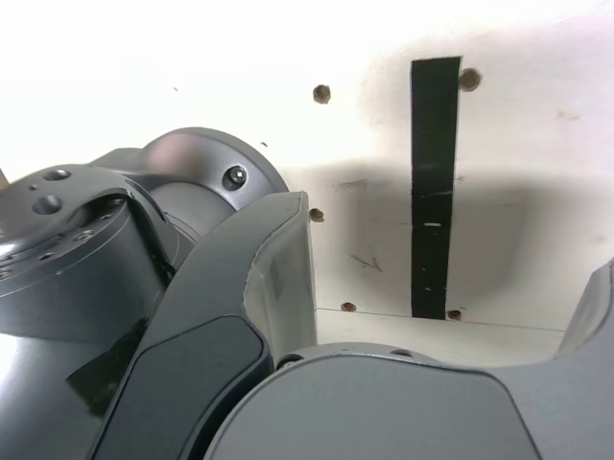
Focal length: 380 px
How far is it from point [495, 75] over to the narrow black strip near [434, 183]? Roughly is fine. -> It comes to 54 millimeters.
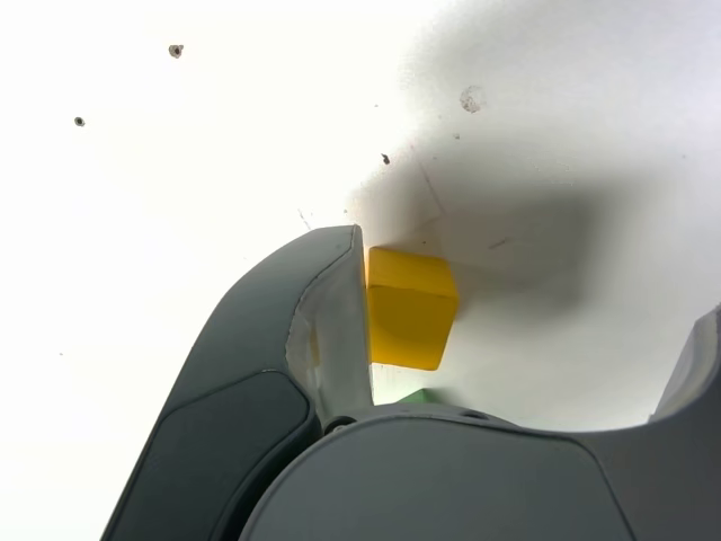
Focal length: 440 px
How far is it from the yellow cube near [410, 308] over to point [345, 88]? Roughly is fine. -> It comes to 99 millimeters.
